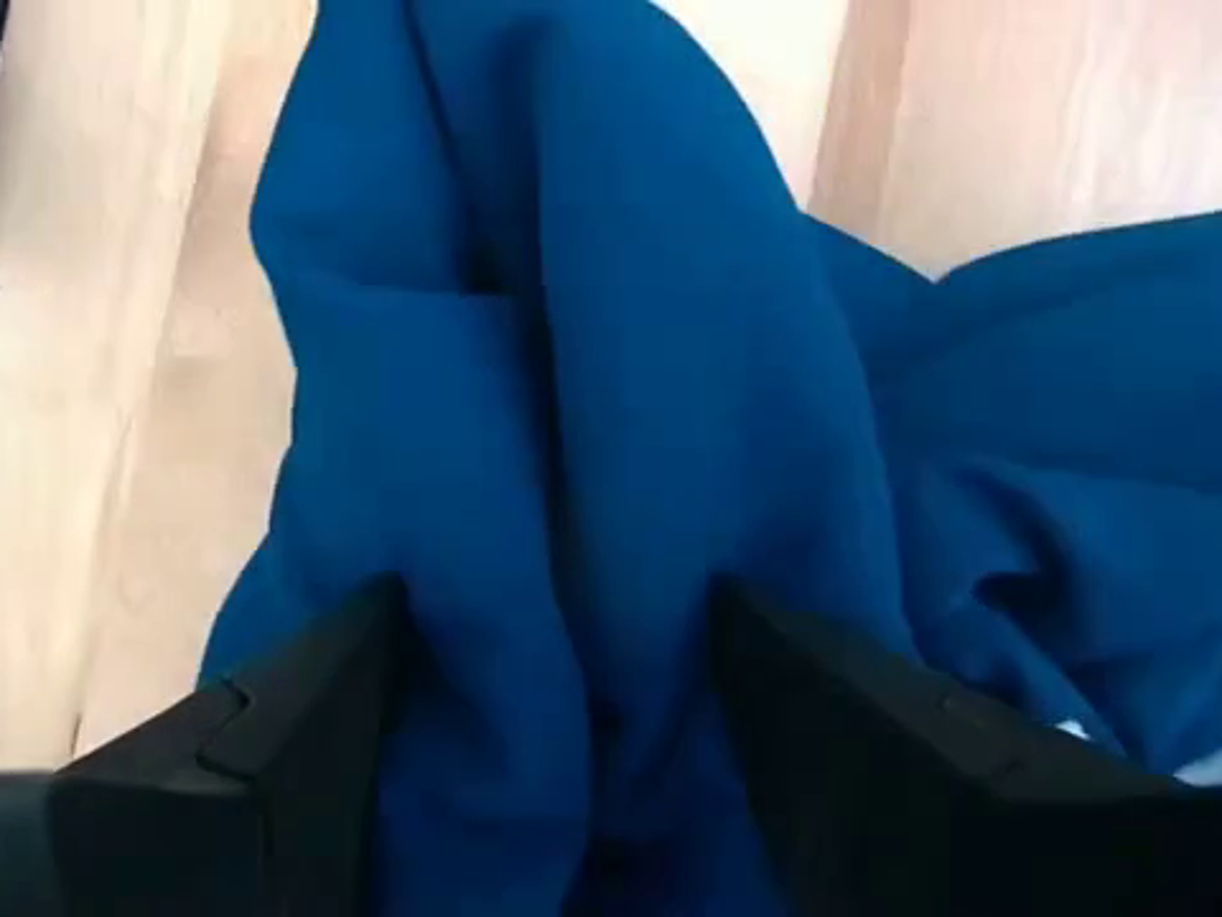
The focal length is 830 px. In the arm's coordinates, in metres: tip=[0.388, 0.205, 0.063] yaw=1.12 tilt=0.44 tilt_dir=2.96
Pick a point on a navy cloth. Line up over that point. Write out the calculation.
Navy cloth: at (553, 510)
Where the gripper would land: (573, 602)
Error right in the picture: about -0.002 m
Error up in the picture: about 0.013 m
Picture right, in the arm's axes = (cos(yaw), sin(yaw)) = (cos(1.12), sin(1.12)) = (0.436, 0.900)
Picture up, in the arm's axes = (-sin(yaw), cos(yaw)) = (-0.900, 0.436)
Move = error right * picture right + error up * picture up = -0.002 * (0.436, 0.900) + 0.013 * (-0.900, 0.436) = (-0.013, 0.004) m
Target = tip + move = (0.388, 0.205) + (-0.013, 0.004) = (0.375, 0.209) m
Distance to move = sqrt((-0.013)^2 + 0.004^2) = 0.014 m
Lined up already (within 0.02 m)? 0.014 < 0.02, so yes
